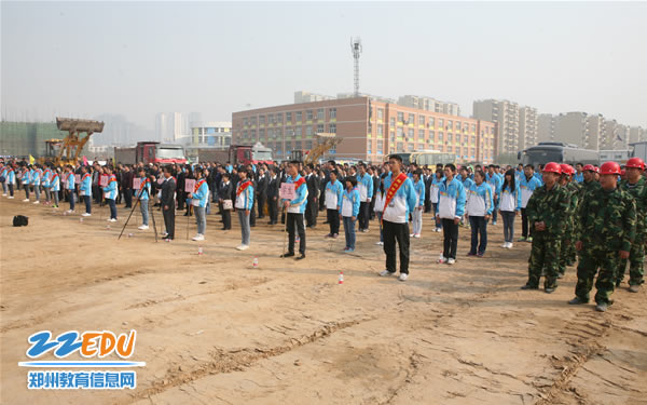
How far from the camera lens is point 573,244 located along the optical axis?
9125 mm

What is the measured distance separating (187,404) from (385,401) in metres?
1.75

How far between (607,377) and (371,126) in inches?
2863

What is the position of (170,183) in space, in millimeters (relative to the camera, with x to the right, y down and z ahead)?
(-4189, -533, 12031)

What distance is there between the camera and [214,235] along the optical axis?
13305 millimetres

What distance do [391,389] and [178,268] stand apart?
19.6 ft

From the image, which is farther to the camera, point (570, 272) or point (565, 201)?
point (570, 272)

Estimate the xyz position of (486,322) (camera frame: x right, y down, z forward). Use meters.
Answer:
(2.22, 1.63, 5.96)

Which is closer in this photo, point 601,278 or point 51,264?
point 601,278

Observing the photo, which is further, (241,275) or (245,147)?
(245,147)

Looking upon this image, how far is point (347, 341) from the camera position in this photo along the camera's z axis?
523 centimetres

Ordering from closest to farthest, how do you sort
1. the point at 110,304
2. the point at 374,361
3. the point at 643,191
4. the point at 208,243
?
the point at 374,361 < the point at 110,304 < the point at 643,191 < the point at 208,243

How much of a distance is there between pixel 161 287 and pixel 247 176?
5.20m

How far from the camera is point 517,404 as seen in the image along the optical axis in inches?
153

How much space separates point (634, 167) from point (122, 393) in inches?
327

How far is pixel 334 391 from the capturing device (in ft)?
13.4

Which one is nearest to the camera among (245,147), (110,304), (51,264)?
(110,304)

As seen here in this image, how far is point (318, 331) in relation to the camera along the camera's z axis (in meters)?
5.56

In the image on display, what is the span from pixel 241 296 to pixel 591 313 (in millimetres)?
5223

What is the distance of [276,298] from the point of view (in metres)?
6.89

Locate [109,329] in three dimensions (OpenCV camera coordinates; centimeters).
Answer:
(-268, 159, 549)

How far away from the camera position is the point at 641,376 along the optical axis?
4.46 metres

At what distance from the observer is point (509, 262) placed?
9.89 meters
